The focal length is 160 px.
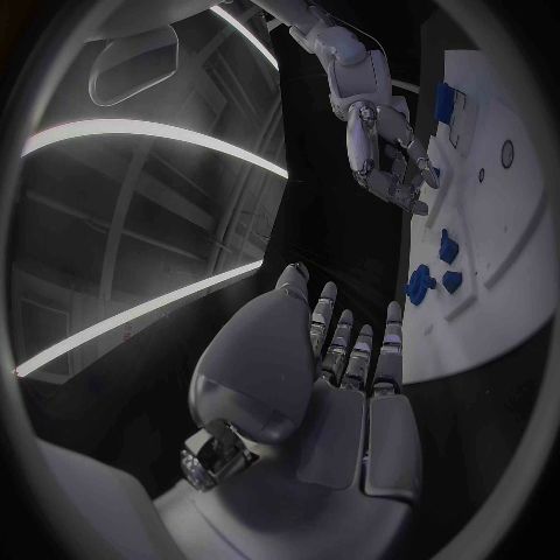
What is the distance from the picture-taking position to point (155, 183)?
61.12 inches

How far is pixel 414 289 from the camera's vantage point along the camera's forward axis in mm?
188

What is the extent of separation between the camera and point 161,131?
861 mm

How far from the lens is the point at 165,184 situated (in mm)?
1690
